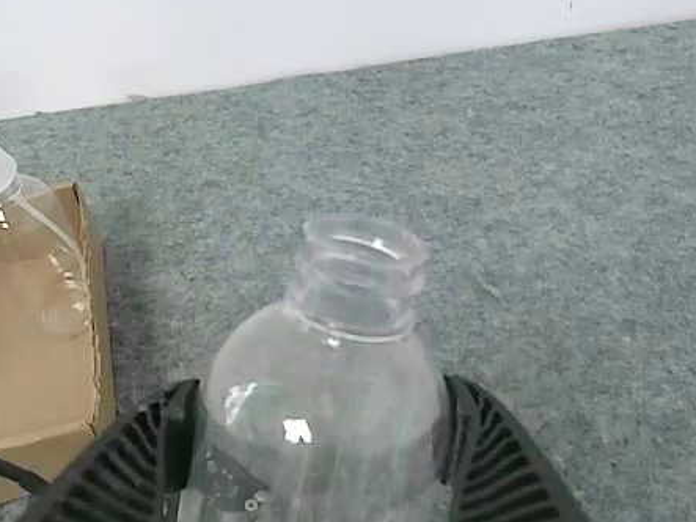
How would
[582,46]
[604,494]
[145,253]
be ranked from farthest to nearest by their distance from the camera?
1. [582,46]
2. [145,253]
3. [604,494]

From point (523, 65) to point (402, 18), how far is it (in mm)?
97

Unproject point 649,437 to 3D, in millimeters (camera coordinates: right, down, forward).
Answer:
(146, 86, 347)

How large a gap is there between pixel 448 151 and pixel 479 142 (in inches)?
0.92

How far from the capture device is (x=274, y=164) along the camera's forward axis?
18.43 inches

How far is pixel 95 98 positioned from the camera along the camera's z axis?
20.89 inches

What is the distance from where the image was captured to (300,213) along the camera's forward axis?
442 millimetres

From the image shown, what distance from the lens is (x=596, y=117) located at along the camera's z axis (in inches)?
19.29

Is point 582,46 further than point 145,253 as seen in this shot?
Yes

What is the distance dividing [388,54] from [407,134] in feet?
0.338

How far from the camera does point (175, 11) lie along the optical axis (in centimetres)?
48.6

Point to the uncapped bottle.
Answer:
[321,354]

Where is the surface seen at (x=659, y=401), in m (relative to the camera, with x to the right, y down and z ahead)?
(0.155, 0.070, 0.358)

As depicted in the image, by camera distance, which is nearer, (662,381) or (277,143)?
(662,381)

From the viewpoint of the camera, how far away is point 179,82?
20.94 inches

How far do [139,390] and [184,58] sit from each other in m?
0.260

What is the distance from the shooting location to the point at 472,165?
46.3 centimetres

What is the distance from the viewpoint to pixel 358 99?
0.508 meters
